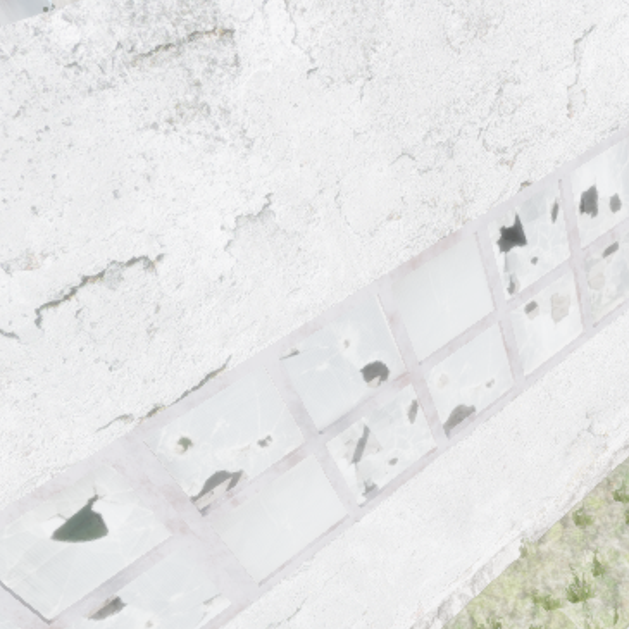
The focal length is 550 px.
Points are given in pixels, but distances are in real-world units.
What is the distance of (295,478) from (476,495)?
4897mm

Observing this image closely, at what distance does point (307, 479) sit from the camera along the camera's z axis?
10877 mm

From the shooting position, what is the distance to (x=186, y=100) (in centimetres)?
423

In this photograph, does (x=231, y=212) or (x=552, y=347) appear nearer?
(x=231, y=212)

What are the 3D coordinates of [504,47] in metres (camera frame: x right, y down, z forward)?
(1.85, -2.57, 5.17)

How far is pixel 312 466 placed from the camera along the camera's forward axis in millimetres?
11144

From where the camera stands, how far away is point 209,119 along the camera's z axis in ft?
14.2

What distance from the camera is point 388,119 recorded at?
193 inches

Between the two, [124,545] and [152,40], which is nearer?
[152,40]

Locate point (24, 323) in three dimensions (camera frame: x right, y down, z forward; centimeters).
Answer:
(-199, 7, 424)

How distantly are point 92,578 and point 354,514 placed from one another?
6.88 metres

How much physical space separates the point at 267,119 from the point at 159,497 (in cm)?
336

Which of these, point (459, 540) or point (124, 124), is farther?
point (459, 540)

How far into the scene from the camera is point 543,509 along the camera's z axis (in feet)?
25.2

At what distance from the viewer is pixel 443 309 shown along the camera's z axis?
14.0m

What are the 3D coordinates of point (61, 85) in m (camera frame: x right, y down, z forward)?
(-1.60, -1.48, 3.92)

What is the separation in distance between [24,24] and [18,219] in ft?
3.94

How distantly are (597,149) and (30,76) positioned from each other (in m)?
5.58

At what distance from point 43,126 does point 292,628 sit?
17.9 feet

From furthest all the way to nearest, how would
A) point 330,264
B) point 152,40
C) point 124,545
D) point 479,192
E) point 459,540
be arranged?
point 124,545 > point 459,540 > point 479,192 > point 330,264 > point 152,40

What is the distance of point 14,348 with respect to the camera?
14.0 feet

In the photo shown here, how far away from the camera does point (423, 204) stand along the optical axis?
530cm

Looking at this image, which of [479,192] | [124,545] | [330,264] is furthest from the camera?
[124,545]
